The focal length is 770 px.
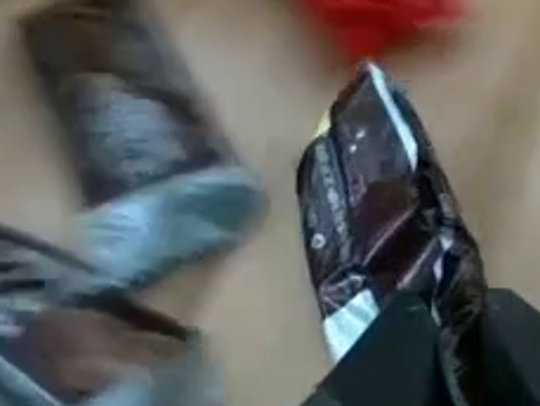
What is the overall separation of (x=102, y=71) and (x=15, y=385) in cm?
7.1

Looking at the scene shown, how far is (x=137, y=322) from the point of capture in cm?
12.4

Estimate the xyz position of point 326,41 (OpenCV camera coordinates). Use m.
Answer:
(0.013, -0.036, 0.171)

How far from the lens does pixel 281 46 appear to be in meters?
0.173

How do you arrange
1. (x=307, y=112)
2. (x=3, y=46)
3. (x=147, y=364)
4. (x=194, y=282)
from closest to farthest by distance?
(x=147, y=364)
(x=194, y=282)
(x=307, y=112)
(x=3, y=46)

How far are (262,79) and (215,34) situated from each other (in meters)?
0.021

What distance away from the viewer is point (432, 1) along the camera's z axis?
0.518 feet

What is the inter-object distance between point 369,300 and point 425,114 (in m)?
0.056

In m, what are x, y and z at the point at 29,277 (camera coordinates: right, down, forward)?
(-0.037, 0.012, 0.128)

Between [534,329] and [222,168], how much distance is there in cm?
7.0

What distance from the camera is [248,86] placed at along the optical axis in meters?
0.167

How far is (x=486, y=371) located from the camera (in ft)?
0.307

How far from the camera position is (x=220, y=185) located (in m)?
0.139

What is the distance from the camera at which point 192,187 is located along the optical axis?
0.453 feet

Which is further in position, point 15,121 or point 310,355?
point 15,121

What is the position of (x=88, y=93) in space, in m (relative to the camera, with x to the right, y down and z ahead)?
(-0.035, -0.022, 0.159)

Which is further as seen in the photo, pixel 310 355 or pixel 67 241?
pixel 67 241

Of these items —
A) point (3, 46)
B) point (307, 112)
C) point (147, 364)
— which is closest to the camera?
point (147, 364)

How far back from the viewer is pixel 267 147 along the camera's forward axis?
0.154 m

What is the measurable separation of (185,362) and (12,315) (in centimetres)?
2.7

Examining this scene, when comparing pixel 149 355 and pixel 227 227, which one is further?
pixel 227 227

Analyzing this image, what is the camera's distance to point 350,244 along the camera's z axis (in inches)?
4.50
